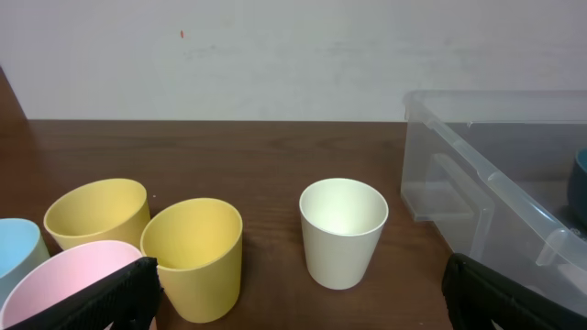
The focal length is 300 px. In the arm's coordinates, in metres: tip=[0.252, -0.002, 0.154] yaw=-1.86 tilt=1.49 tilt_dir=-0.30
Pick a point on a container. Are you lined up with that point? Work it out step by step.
Container: pixel (493, 141)
Where the gripper would land if lowered straight down: below the image
Error right in the image ≈ 0.257 m
Error up in the image ≈ 0.275 m
Image right, in the arm's axes = (cos(yaw), sin(yaw)) = (cos(-1.86), sin(-1.86)) = (-0.285, -0.958)
Image up, in the arm's axes = (-sin(yaw), cos(yaw)) = (0.958, -0.285)
Move = error right × image right + error up × image up = 0.257 × (-0.285, -0.958) + 0.275 × (0.958, -0.285) = (0.190, -0.325) m
New position = tip + move = (0.252, -0.002) + (0.190, -0.325) = (0.442, -0.327) m
Length of the move = √(0.190² + (-0.325)²) = 0.376 m
Lined up (within 0.02 m)? 0.376 ≥ 0.02, so no
